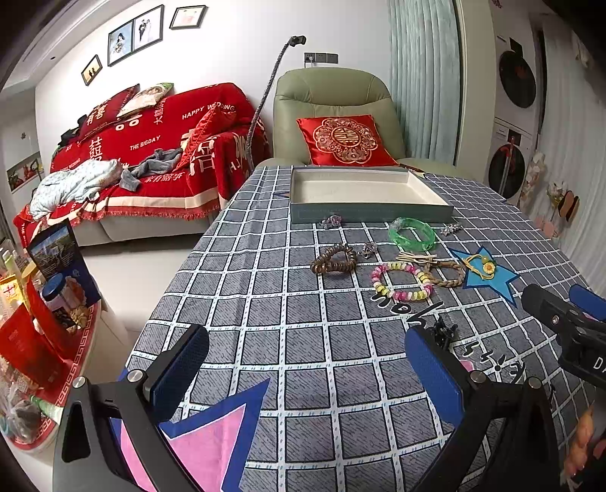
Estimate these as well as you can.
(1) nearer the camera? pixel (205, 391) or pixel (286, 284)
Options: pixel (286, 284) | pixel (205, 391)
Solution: pixel (205, 391)
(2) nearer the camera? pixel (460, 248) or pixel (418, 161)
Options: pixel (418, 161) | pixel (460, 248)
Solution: pixel (460, 248)
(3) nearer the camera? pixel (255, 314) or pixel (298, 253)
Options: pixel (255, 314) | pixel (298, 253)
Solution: pixel (255, 314)
